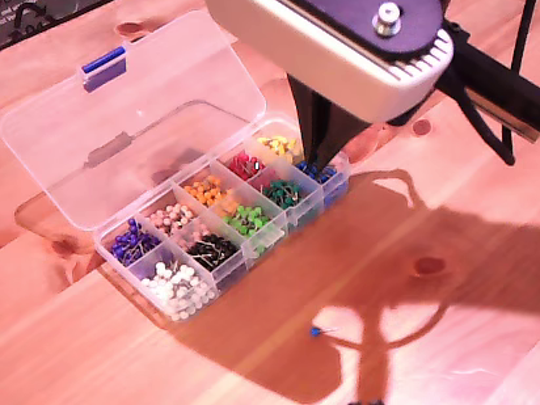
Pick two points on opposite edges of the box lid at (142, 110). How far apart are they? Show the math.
Real size: about 13.1 cm
Edges: (37, 181), (232, 51)
Apparent size = sqrt((232 - 37)^2 + (181 - 51)^2) = 234 px
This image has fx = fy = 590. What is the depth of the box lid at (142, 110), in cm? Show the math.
Distance = focal length * real size / apparent size = 590 * 13.1 / 234 = 33.0 cm
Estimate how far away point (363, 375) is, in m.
0.27
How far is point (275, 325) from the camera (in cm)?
28.3
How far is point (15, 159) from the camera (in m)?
0.34
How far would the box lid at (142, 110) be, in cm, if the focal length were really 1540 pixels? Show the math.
Distance = focal length * real size / apparent size = 1540 * 13.1 / 234 = 86.2 cm
